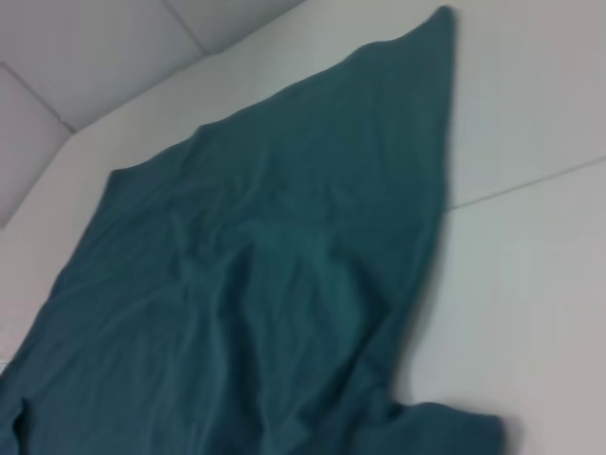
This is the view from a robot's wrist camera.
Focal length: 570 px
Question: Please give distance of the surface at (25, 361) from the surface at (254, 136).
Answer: 14in

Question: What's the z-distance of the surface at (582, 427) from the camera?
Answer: 10in

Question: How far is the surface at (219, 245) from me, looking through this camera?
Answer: 21in

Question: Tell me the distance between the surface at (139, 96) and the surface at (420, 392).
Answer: 37in

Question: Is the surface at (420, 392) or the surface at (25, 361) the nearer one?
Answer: the surface at (420, 392)

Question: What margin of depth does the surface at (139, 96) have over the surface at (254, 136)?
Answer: 17in

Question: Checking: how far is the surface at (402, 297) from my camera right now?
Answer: 14in

